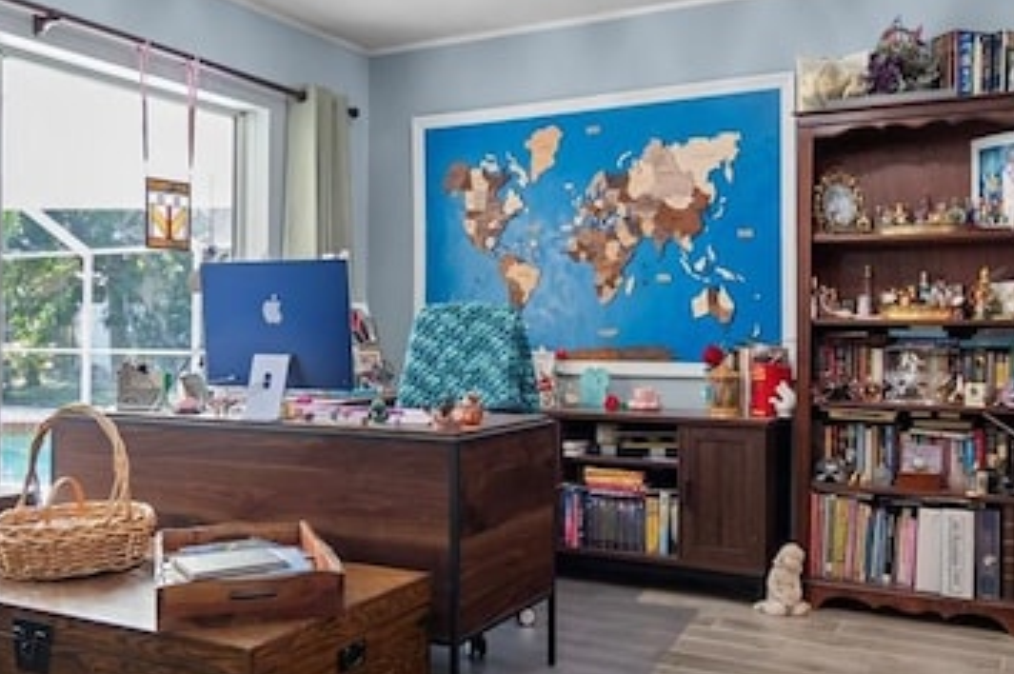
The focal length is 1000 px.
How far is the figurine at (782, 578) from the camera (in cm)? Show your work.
Edges: (787, 542), (786, 616)
Actual size ≈ 28.8 cm
Size in the image = √((787 − 786)² + (616 − 542)²) = 74 px
Depth = focal length × actual size ÷ size in the image = 1000 × 28.8 ÷ 74 = 389.2 cm
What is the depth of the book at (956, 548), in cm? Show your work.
Edges: (958, 509), (957, 597)
Actual size ≈ 32.6 cm
Size in the image = √((958 − 957)² + (597 − 509)²) = 88 px
Depth = focal length × actual size ÷ size in the image = 1000 × 32.6 ÷ 88 = 370.5 cm
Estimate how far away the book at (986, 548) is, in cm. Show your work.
Edges: (987, 507), (987, 600)
Actual size ≈ 33.9 cm
Size in the image = 600 − 507 = 93 px
Depth = focal length × actual size ÷ size in the image = 1000 × 33.9 ÷ 93 = 364.5 cm
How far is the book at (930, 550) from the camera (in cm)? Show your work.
Edges: (931, 508), (928, 592)
Actual size ≈ 31.4 cm
Size in the image = √((931 − 928)² + (592 − 508)²) = 84 px
Depth = focal length × actual size ÷ size in the image = 1000 × 31.4 ÷ 84 = 373.8 cm
